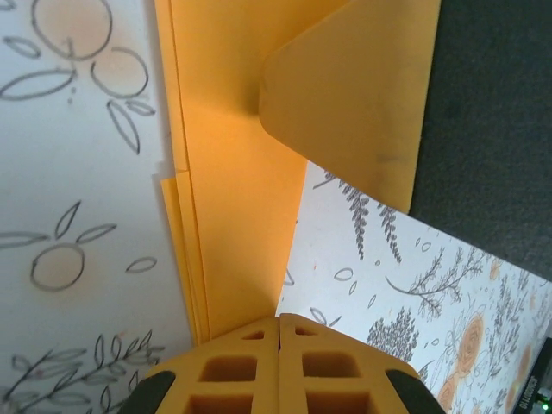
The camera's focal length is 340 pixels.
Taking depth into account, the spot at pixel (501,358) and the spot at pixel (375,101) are 31.4 centimeters apart.
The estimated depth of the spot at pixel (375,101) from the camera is 4.9 centimeters.
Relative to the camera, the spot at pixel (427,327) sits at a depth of 16.7 centimeters.
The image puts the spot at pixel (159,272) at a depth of 7.2 centimeters.
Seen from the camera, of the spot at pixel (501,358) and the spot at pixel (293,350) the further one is the spot at pixel (501,358).
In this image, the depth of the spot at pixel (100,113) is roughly 6.1 centimeters.
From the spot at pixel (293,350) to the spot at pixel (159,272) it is 3.3 centimeters.
